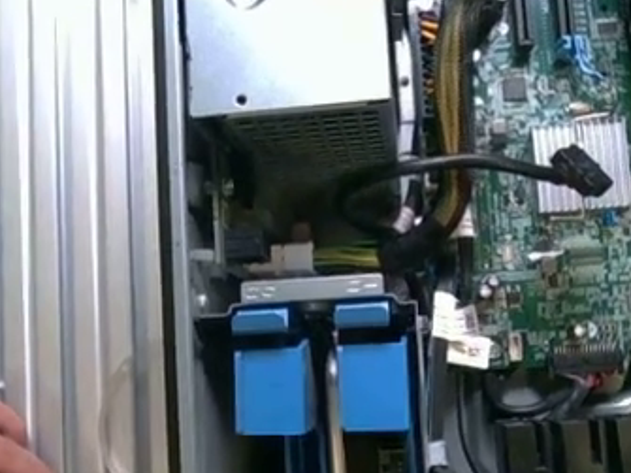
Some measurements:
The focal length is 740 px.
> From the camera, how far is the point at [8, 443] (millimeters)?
368 millimeters
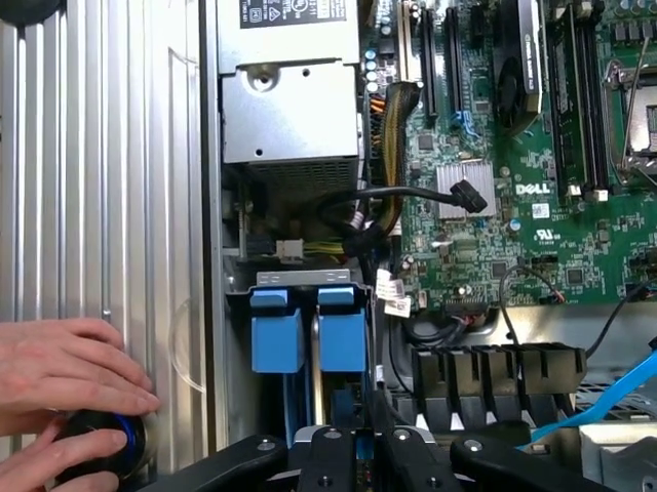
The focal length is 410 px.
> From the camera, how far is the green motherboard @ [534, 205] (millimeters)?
323 millimeters
